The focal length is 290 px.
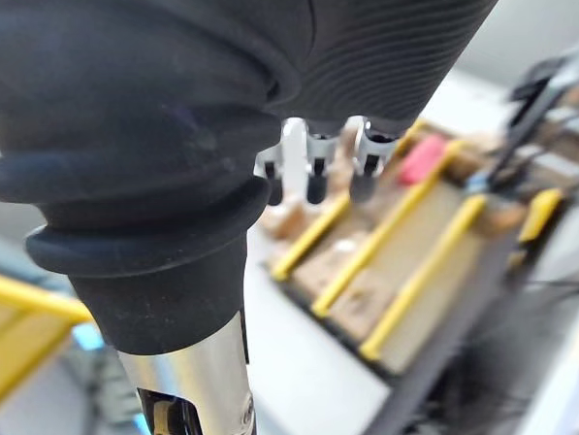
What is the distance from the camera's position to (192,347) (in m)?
0.081

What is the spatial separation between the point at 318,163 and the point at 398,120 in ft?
0.209

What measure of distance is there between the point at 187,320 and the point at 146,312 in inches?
0.43

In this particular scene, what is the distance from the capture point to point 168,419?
0.086 meters

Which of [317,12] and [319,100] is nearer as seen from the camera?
[317,12]

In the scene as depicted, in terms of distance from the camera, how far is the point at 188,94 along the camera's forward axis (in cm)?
4.7

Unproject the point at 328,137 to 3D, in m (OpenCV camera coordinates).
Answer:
(0.016, -0.034, 0.126)

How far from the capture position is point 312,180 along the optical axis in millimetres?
153

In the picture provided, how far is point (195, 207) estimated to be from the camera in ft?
0.196

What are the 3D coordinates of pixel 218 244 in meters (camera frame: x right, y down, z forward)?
(-0.015, 0.006, 0.062)

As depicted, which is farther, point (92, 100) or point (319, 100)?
point (319, 100)

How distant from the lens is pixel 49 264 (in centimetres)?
5.7

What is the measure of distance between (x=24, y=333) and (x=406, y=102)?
0.669 meters

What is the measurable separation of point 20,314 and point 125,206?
1.977ft

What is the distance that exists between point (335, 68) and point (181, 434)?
4.43 inches

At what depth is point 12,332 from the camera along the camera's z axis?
0.460 meters

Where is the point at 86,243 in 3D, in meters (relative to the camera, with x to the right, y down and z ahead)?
(-0.041, 0.005, 0.057)

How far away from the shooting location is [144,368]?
79mm

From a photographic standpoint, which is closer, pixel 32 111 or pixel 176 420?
pixel 32 111

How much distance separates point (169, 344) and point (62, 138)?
60 mm

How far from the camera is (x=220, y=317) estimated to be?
0.082 meters
